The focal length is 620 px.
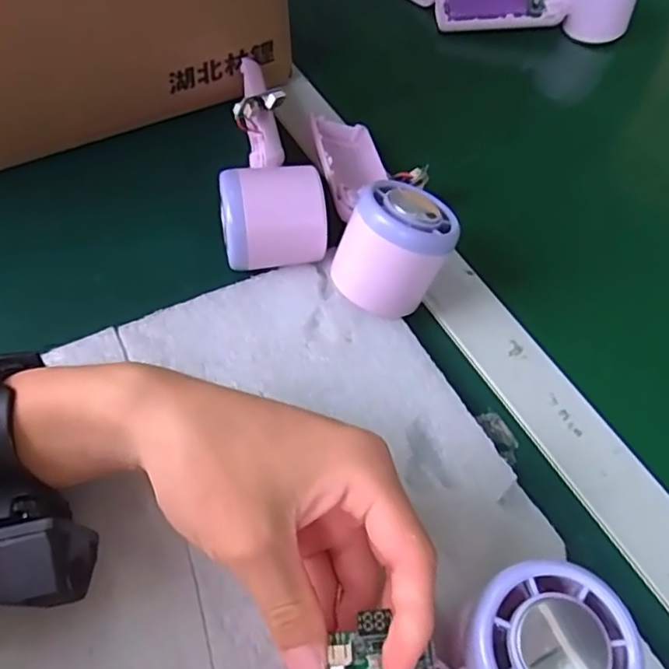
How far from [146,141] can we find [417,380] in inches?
10.41

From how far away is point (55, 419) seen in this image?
8.81 inches

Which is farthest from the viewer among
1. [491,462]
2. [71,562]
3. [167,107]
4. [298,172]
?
[167,107]

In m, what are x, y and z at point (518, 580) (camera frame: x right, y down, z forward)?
(0.064, 0.086, 0.216)

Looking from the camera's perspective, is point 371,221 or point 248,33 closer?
point 371,221

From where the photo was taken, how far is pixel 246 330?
1.081ft

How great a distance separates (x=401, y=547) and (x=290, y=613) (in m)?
0.044

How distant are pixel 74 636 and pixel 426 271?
0.228 meters

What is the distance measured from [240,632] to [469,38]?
1.646 ft

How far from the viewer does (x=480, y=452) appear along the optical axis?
0.987ft

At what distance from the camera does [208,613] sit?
0.256 meters

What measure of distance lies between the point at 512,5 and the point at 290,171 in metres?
0.309

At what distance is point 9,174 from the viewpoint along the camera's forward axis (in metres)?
0.408

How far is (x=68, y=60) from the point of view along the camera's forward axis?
38.3 centimetres

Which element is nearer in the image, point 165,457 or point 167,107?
point 165,457

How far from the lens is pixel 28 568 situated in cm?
22.2

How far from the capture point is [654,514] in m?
0.297

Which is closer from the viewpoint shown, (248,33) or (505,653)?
(505,653)

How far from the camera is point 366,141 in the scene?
0.432 meters

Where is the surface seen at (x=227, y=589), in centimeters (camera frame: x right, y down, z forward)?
(-4.5, 10.7, 26.0)

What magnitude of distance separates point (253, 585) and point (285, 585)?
0.011m

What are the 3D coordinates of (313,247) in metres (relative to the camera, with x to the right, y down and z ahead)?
(-0.012, -0.050, 0.357)

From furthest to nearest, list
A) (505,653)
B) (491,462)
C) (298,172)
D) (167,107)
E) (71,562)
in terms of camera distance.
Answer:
(167,107) > (298,172) > (491,462) > (71,562) > (505,653)
